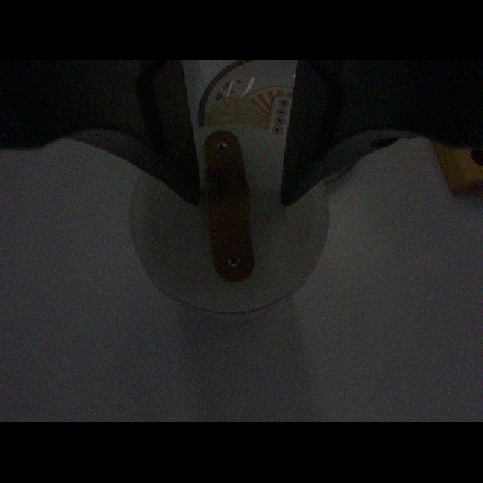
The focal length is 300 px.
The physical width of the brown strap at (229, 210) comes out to two centimetres.
